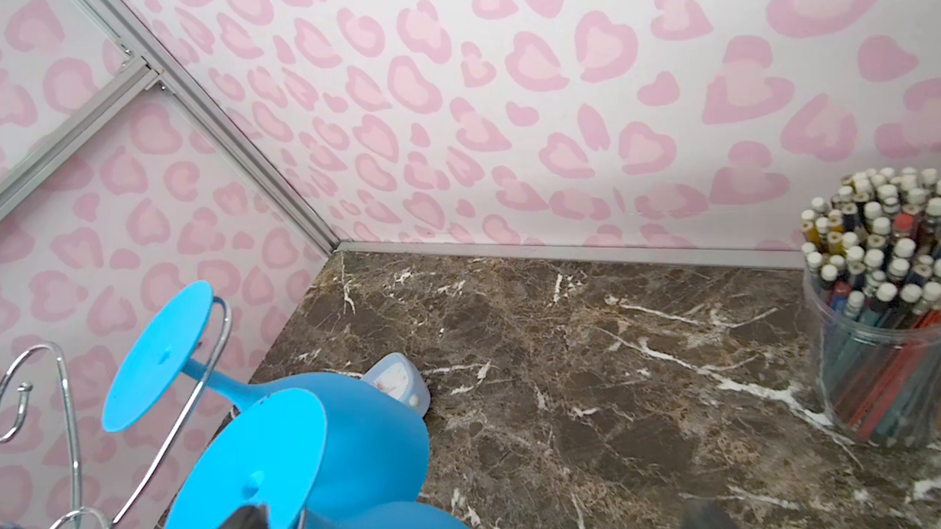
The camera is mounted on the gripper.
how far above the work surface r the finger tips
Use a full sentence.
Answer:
The tool tip's height over the work surface is 362 mm.
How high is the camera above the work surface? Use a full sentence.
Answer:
The camera is 451 mm above the work surface.
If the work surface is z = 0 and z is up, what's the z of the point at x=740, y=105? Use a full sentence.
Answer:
Measured up from the work surface, the point at x=740, y=105 is at 155 mm.
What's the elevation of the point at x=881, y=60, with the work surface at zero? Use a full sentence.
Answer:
Relative to the work surface, the height of the point at x=881, y=60 is 176 mm.
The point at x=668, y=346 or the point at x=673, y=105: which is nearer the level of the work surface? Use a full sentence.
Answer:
The one that's lower is the point at x=668, y=346.
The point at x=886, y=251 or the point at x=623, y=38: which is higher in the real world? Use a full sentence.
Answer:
Of the point at x=886, y=251 and the point at x=623, y=38, the point at x=623, y=38 is higher.
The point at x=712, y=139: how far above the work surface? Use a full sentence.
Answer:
The point at x=712, y=139 is 125 mm above the work surface.
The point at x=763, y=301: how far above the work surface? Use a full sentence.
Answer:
The point at x=763, y=301 is 0 mm above the work surface.
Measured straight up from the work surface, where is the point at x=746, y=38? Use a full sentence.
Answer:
The point at x=746, y=38 is 212 mm above the work surface.
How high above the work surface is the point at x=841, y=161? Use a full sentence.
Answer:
Relative to the work surface, the height of the point at x=841, y=161 is 89 mm.
